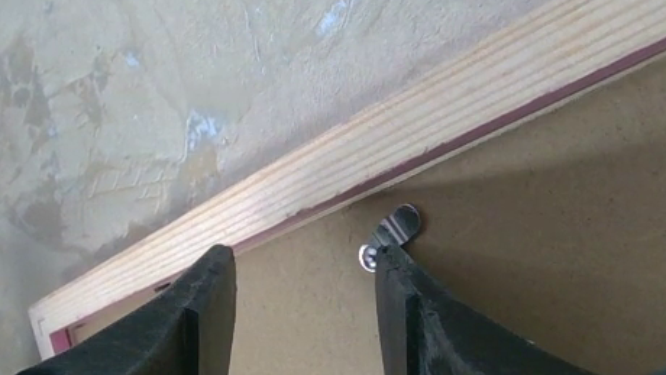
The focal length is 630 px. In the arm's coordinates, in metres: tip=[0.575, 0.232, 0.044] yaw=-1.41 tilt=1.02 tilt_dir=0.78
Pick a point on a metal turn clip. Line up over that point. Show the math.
Metal turn clip: pixel (397, 225)
Going straight down, the gripper lands at: (362, 245)
Error right in the picture: about 0.011 m
Error up in the picture: about 0.006 m
Picture right, in the arm's axes = (cos(yaw), sin(yaw)) = (cos(-1.41), sin(-1.41)) = (0.160, -0.987)
Picture up, in the arm's axes = (-sin(yaw), cos(yaw)) = (0.987, 0.160)
Move = error right * picture right + error up * picture up = 0.011 * (0.160, -0.987) + 0.006 * (0.987, 0.160) = (0.008, -0.010) m
Goal = tip + move = (0.575, 0.232) + (0.008, -0.010) = (0.583, 0.222) m
Length of the move = sqrt(0.008^2 + (-0.010)^2) = 0.013 m
Already lined up (within 0.02 m)? 0.013 < 0.02, so yes
